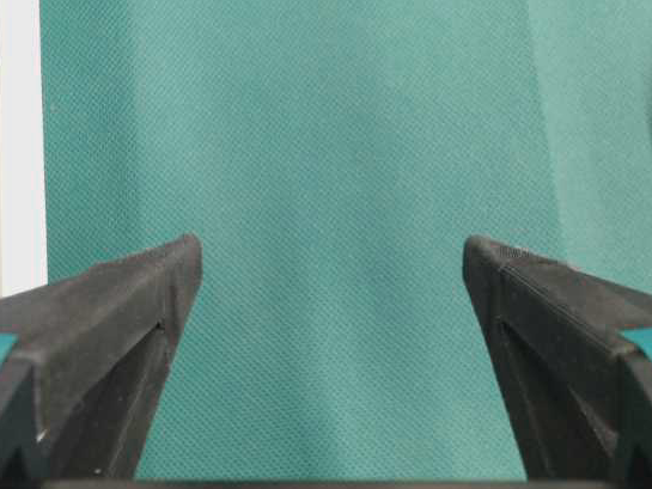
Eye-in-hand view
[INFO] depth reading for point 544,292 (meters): 0.122
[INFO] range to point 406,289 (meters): 0.218
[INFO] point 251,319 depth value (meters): 0.219
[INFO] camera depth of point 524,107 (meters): 0.223
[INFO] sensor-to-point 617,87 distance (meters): 0.222
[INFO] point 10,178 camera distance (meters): 0.182
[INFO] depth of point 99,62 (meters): 0.229
